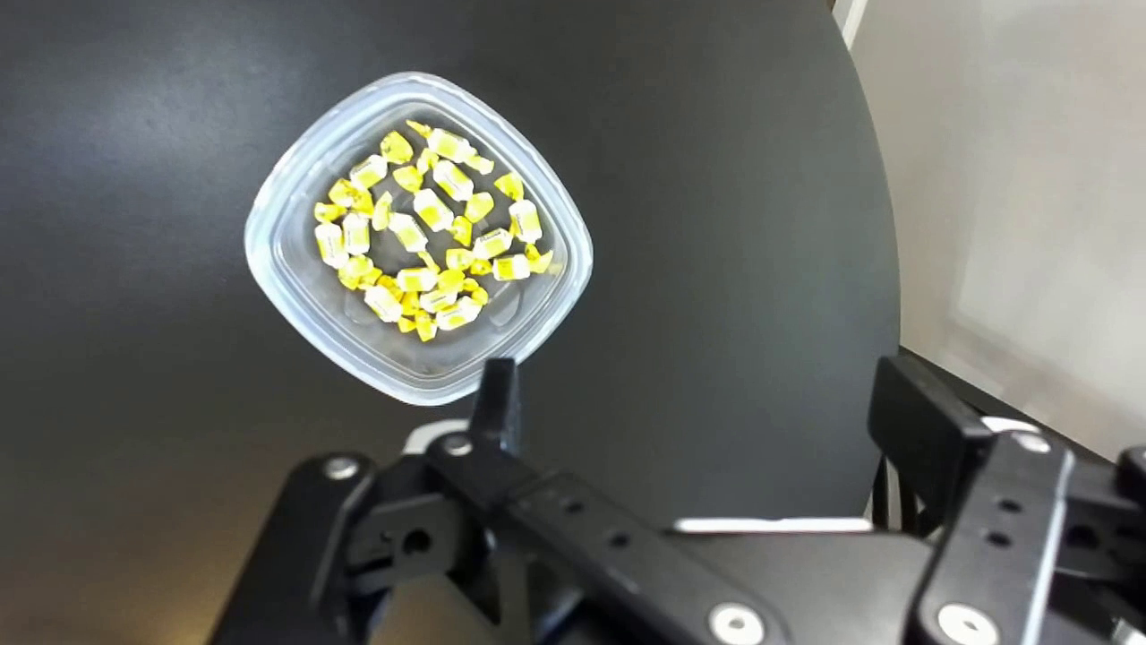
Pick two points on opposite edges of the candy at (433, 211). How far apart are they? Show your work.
Physical size ≈ 2.9 cm
Opposite edges: (416, 192), (447, 228)
Size in pixels = √((447 - 416)² + (228 - 192)²) = 48 px
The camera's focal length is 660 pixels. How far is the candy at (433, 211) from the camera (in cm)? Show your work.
Depth = focal length × physical size / size in pixels = 660 × 2.9 / 48 = 39.9 cm
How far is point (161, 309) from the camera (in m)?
0.43
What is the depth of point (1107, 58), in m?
0.58
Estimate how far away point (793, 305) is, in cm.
46.7
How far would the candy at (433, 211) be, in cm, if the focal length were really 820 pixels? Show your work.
Depth = focal length × physical size / size in pixels = 820 × 2.9 / 48 = 49.5 cm
